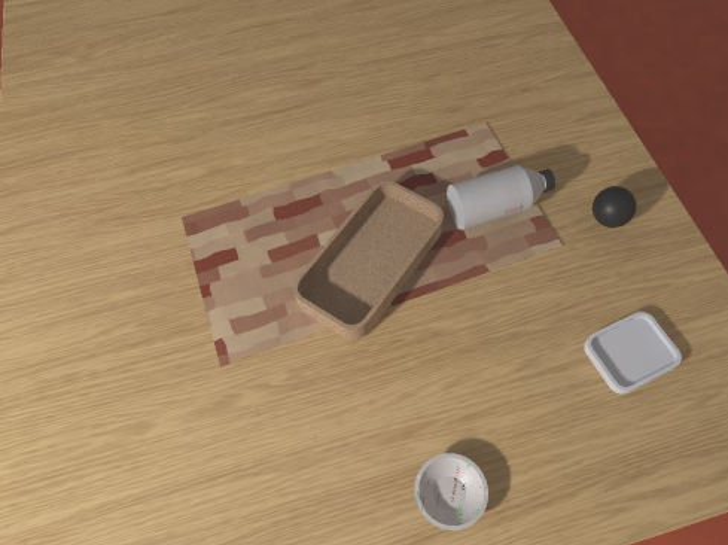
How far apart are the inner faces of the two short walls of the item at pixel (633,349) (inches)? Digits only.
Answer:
3.5
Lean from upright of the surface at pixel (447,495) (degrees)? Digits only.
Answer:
90
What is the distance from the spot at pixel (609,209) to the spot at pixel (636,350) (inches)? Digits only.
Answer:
7.5
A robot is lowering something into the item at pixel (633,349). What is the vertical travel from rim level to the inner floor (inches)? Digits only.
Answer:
0.3
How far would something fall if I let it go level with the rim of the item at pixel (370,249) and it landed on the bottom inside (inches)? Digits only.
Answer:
1.2
